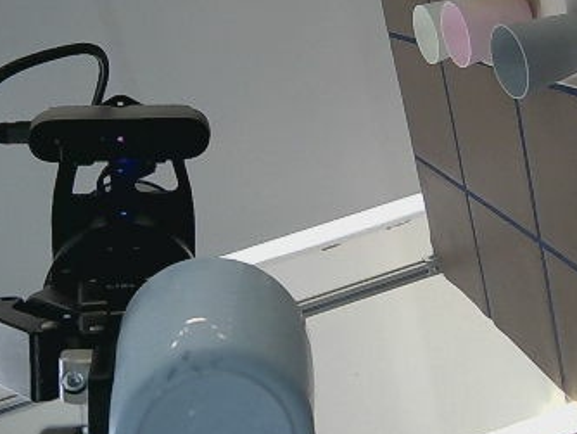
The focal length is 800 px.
Report the depth value at point x=76, y=255.
about 16.5 inches
Report the depth value at point x=496, y=272.
about 50.7 inches
Report the depth value at point x=505, y=256.
about 48.2 inches
